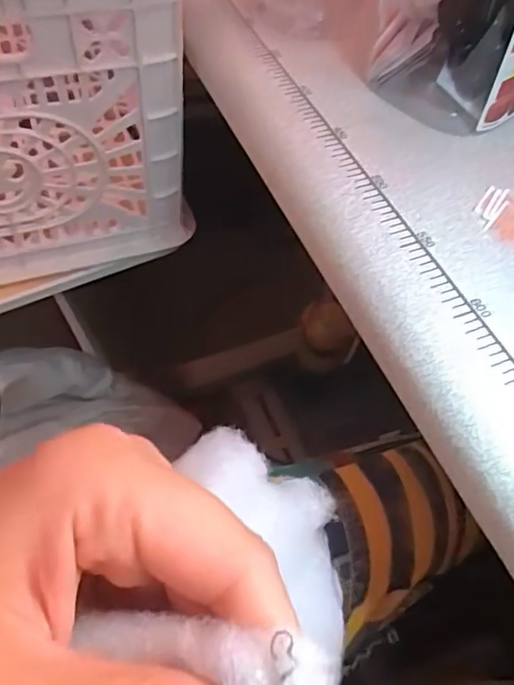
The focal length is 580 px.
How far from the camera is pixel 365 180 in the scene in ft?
1.09

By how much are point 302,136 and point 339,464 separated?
0.23 m

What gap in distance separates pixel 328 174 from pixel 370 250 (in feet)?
0.20

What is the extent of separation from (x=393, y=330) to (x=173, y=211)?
34.0cm

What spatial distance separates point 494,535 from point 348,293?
13.7cm

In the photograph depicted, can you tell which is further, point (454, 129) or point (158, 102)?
point (158, 102)

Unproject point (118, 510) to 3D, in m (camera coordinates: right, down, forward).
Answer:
(-0.027, 0.033, 0.119)

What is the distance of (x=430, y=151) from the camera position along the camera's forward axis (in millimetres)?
353

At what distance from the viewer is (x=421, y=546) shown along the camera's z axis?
39.3cm

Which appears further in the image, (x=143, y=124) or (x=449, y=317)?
(x=143, y=124)

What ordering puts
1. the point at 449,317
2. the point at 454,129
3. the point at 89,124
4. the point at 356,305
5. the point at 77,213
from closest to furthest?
the point at 449,317
the point at 356,305
the point at 454,129
the point at 89,124
the point at 77,213

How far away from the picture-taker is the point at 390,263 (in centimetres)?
30.1

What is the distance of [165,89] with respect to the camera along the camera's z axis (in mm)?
455

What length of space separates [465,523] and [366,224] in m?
0.22

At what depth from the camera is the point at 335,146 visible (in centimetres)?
35.1

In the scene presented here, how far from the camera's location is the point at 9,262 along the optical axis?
55.1cm

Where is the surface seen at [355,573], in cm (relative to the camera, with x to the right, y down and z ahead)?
(6.4, 14.7, 38.2)

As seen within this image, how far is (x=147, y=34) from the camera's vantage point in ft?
1.35

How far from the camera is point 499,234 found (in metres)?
0.31

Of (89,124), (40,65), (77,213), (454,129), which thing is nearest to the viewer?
(454,129)

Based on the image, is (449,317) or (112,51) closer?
(449,317)

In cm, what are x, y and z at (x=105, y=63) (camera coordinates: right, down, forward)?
(-11.3, -20.8, 42.0)
